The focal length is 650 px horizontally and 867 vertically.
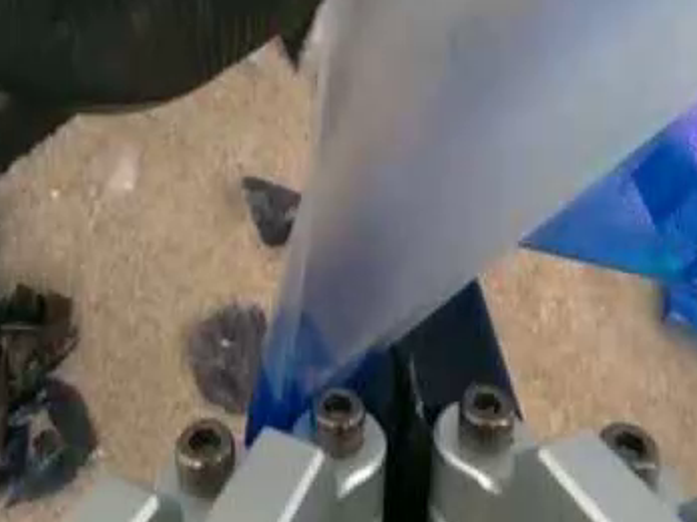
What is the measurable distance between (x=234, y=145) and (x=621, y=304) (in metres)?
0.311

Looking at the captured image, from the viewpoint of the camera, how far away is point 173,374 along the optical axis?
0.402 metres

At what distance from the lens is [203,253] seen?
1.469 ft

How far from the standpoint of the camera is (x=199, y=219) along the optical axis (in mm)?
461

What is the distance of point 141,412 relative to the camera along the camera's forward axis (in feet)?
1.266

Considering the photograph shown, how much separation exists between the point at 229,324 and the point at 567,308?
251 millimetres

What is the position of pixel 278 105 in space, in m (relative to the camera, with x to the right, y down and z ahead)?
(-0.058, -0.097, 0.536)

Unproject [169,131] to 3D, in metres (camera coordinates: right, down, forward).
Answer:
(-0.138, -0.075, 0.495)

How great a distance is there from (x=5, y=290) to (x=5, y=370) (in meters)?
0.046

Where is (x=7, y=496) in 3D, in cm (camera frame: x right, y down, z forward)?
(-18.9, 9.8, 35.1)

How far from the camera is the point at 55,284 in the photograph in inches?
16.20

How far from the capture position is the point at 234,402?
15.80 inches

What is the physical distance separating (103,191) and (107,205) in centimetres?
1.1

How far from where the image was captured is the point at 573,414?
17.75 inches

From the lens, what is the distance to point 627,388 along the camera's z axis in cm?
47.2

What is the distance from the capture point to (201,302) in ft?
1.409
